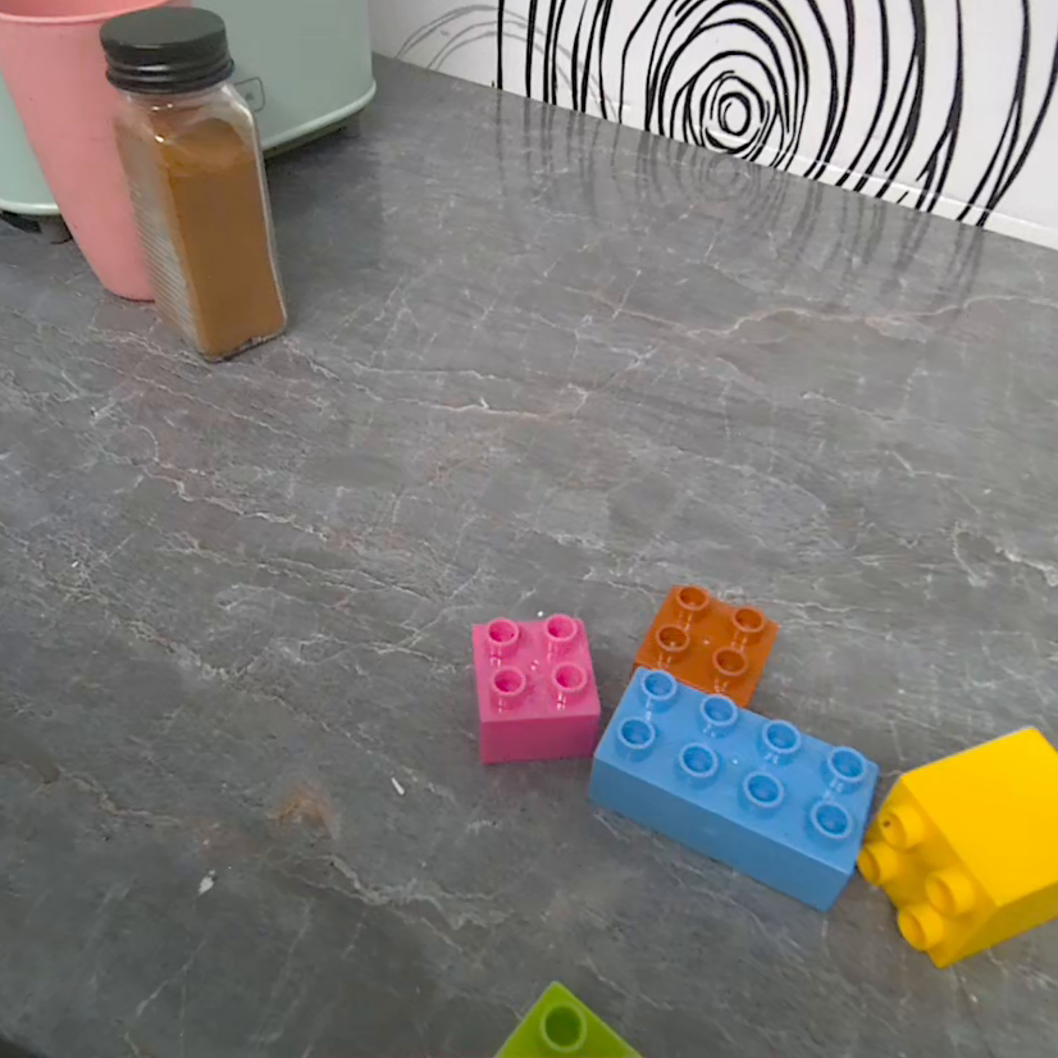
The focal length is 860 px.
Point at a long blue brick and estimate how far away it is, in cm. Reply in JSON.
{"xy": [705, 767], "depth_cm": 21.0}
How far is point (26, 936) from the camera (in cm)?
20.4
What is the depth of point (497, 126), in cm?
51.2
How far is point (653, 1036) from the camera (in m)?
0.190
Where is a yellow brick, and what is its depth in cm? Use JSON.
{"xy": [995, 838], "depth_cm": 18.6}
